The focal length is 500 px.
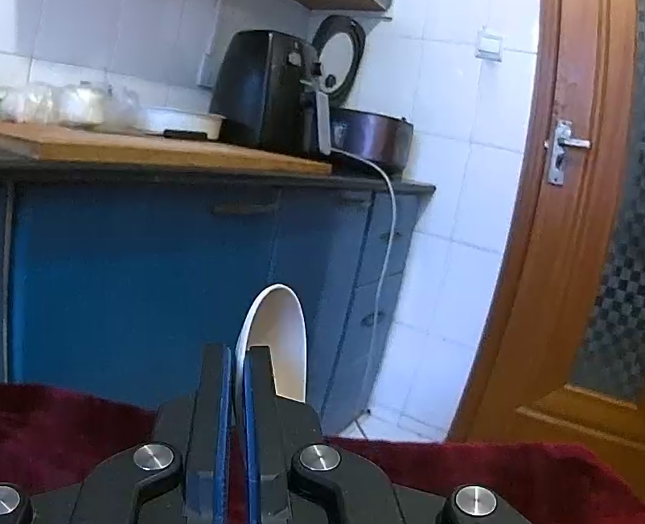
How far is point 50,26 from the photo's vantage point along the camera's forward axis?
81.1cm

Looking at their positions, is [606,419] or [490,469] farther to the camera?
[606,419]

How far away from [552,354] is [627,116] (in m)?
0.698

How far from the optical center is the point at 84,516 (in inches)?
2.37

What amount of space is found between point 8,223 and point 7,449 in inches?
8.85

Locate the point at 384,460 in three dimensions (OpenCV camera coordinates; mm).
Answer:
(57, 170, 401)

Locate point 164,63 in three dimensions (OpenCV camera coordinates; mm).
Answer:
(-379, -488, 1106)

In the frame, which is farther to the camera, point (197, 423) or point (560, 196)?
point (560, 196)

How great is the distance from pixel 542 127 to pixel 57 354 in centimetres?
129.8

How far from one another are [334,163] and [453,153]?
17.13 inches

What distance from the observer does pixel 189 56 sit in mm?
1170

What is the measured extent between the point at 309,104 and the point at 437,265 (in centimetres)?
67.4

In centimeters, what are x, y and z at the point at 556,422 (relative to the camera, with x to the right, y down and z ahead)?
(71.7, 48.1, 132.4)

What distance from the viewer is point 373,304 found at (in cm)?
135.4

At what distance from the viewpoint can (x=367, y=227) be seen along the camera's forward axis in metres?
1.154

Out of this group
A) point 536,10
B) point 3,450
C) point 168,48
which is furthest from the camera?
point 536,10

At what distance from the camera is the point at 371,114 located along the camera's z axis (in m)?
1.277

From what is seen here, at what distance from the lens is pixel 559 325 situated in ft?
4.300

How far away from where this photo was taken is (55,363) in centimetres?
49.6

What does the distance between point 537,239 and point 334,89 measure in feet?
2.465

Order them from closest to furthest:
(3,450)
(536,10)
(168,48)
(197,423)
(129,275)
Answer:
1. (197,423)
2. (3,450)
3. (129,275)
4. (168,48)
5. (536,10)

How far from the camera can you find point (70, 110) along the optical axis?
72.3 centimetres

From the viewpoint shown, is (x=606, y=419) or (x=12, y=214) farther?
(x=606, y=419)
